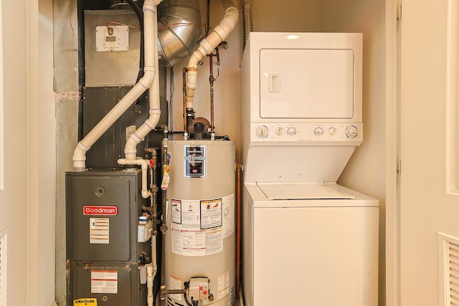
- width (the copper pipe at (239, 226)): 2 cm.
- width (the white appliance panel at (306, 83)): 53 cm.
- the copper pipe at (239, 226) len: 93 cm.
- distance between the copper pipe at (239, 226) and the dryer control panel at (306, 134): 81 cm.
